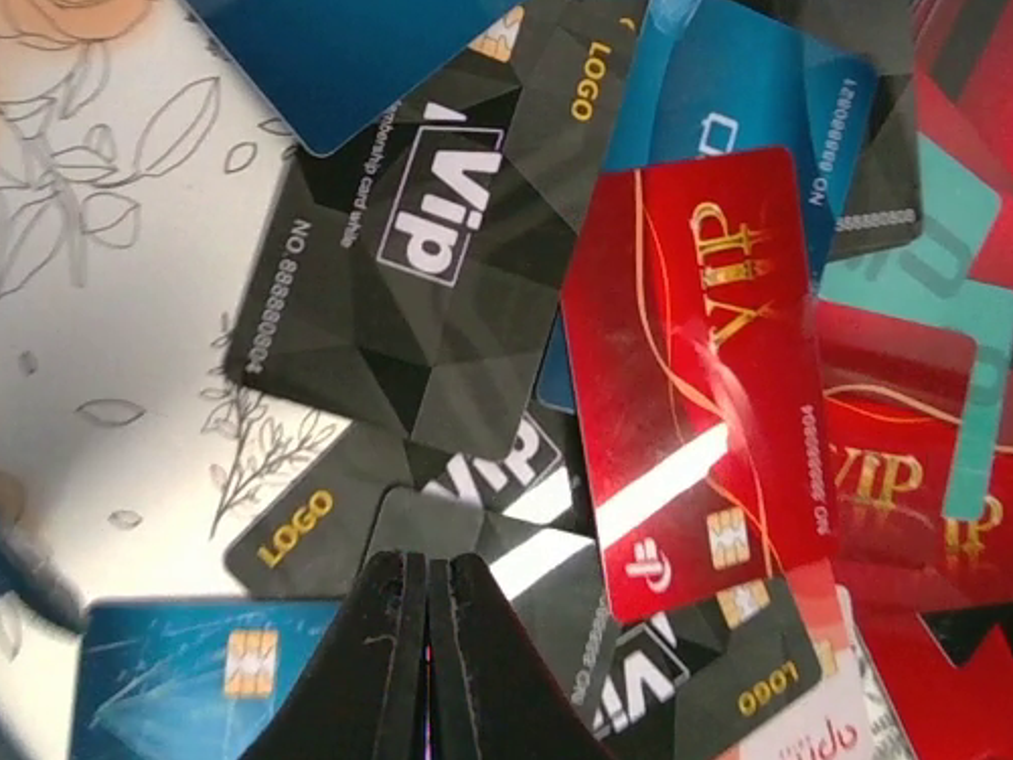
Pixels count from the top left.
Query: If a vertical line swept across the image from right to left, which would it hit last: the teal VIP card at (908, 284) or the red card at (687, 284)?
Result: the red card
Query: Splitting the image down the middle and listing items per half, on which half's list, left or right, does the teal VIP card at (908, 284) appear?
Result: right
